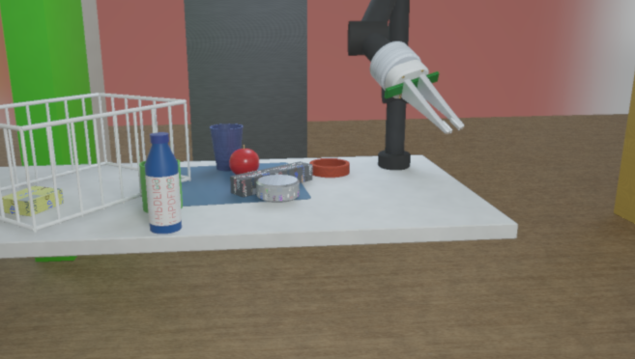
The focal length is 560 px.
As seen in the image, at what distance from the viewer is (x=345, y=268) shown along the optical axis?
2288 millimetres

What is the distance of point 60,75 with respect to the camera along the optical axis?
2217mm

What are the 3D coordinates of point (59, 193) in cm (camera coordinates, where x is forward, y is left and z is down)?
(104.8, 49.5, 2.7)

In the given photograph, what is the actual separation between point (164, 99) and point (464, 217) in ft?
2.190

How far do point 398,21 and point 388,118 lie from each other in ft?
0.711

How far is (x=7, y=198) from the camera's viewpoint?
0.992 metres

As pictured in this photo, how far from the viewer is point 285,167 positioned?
119.3 cm

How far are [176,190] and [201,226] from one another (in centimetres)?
8.1

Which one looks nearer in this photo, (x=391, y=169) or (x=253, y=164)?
(x=253, y=164)

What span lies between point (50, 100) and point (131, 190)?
283mm

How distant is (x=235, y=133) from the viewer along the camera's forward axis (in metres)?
1.280

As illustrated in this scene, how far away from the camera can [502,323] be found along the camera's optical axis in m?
1.885

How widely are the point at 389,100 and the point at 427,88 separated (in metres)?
0.435

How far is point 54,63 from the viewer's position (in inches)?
84.75

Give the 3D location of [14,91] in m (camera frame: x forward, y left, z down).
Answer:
(2.118, 1.182, -0.345)

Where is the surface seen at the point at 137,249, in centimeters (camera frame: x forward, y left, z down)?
(90.0, 29.4, 11.5)

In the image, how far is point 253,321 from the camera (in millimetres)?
1868

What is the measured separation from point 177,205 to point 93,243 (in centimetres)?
14.8

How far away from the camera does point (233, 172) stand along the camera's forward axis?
1242mm
